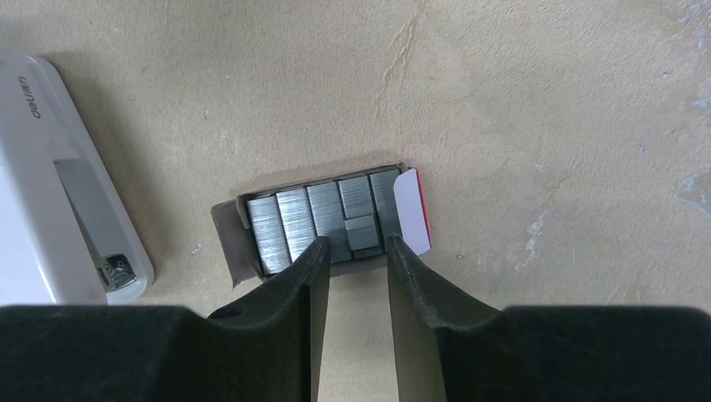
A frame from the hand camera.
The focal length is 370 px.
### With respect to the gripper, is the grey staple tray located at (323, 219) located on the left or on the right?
left

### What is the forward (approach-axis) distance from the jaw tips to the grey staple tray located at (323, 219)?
1.0 cm

